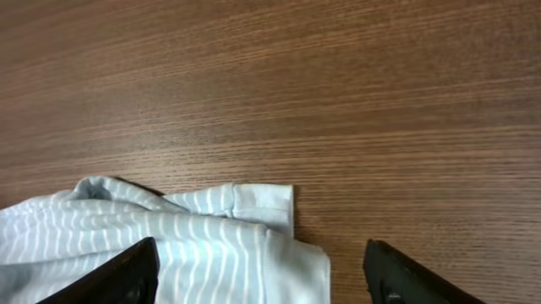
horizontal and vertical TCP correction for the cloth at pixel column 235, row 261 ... Left 2.0 centimetres and down 5.9 centimetres.
